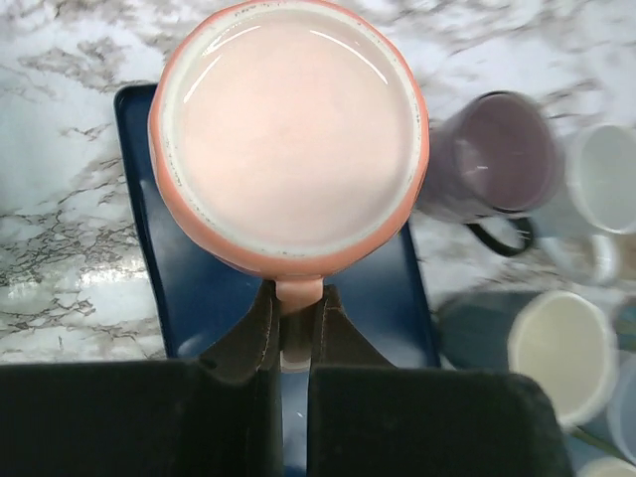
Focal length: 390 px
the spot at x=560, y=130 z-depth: 16in
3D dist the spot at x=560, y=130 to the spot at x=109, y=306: 18in
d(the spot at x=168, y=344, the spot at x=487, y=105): 12in
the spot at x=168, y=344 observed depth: 12in
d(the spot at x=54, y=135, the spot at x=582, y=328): 16in
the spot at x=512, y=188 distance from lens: 12in
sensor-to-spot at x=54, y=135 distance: 11in
